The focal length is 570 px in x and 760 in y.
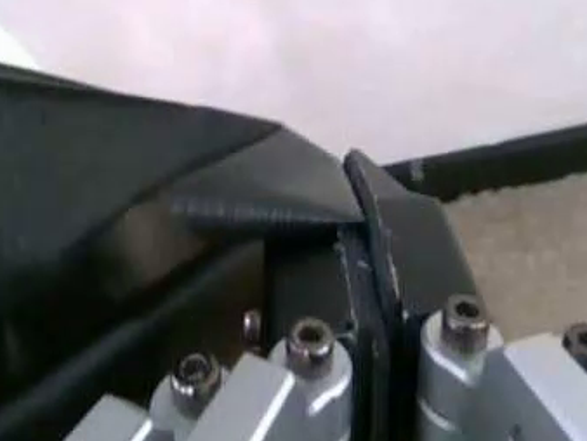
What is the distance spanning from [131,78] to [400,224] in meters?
0.419

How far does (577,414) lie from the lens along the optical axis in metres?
0.072

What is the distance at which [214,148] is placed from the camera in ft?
0.408

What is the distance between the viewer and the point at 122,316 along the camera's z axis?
0.366ft

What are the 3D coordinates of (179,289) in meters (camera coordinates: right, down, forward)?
(-0.023, 0.010, 0.114)

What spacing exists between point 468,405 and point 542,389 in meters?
0.016

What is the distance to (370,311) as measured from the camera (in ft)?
0.332

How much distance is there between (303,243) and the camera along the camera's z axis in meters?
0.115

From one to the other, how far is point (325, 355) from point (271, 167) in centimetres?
4.6

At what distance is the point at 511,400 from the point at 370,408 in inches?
0.99

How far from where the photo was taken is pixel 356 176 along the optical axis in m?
0.131

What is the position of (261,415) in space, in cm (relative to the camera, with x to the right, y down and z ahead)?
(-0.4, 1.9, 7.5)

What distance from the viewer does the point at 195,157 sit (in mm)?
120

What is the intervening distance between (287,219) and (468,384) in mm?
42

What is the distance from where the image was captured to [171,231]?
0.366ft

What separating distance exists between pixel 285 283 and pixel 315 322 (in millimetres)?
15

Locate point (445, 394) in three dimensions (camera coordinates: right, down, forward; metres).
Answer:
(0.024, 0.021, 0.091)

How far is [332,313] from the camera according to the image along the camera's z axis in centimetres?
9.9
